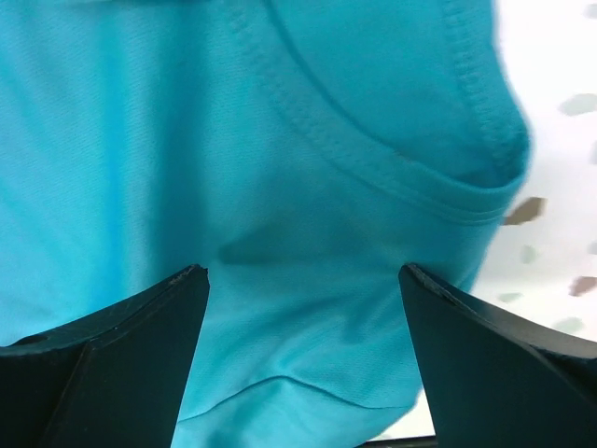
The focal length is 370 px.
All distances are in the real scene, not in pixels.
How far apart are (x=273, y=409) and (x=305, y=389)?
0.03m

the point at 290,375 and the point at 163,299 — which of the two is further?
the point at 290,375

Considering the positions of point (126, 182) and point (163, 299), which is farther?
point (126, 182)

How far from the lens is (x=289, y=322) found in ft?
0.55

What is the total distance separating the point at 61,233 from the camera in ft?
0.51

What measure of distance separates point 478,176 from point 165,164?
113mm

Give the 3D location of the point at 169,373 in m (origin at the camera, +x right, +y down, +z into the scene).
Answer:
(-0.041, 0.044, 0.111)

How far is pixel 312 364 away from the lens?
0.583ft

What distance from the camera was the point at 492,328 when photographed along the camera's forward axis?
83 millimetres

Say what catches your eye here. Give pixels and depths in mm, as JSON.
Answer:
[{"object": "collar", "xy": [420, 177], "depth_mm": 128}]

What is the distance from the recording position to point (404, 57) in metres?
0.11

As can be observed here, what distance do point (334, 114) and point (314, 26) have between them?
0.03 m

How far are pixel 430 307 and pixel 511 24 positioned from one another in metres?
0.09

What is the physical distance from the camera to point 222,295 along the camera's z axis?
0.16m

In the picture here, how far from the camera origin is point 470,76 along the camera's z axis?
0.369 feet

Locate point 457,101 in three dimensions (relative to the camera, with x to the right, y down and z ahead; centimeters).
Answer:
(4.9, -4.1, 11.7)

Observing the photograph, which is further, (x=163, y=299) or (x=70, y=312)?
(x=70, y=312)

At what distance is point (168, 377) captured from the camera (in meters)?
0.11
